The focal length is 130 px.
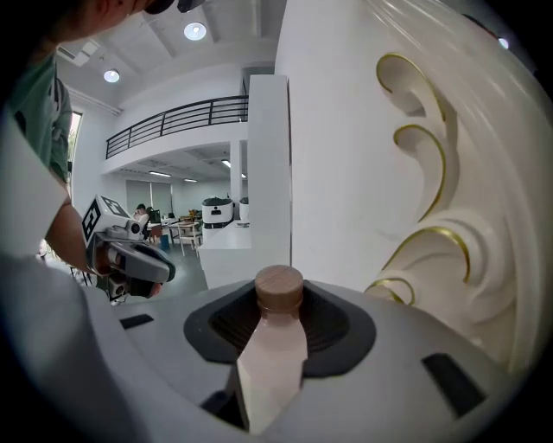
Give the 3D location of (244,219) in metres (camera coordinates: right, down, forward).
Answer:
(-0.599, 0.020, 2.250)

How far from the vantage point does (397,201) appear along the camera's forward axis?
11.8 centimetres

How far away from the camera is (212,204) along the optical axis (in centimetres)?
213.2

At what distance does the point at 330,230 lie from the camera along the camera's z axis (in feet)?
0.97

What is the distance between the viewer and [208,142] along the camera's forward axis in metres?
2.67

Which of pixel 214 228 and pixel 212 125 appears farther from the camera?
pixel 212 125

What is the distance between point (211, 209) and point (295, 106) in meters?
2.05

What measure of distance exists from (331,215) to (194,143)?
12.166ft

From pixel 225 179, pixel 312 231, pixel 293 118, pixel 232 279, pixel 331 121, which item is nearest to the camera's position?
pixel 331 121

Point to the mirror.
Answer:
(433,247)

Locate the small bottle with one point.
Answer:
(274,359)

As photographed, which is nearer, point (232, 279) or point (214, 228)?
point (232, 279)

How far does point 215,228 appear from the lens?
85.60 inches

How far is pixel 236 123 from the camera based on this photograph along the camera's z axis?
2.64 metres

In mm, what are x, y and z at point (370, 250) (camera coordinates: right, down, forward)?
(134, 47, 163)

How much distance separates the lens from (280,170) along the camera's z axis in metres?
0.73

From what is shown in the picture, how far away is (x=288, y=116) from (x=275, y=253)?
0.87 m

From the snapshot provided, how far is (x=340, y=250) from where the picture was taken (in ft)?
0.81

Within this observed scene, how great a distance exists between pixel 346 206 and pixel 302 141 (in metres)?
0.38
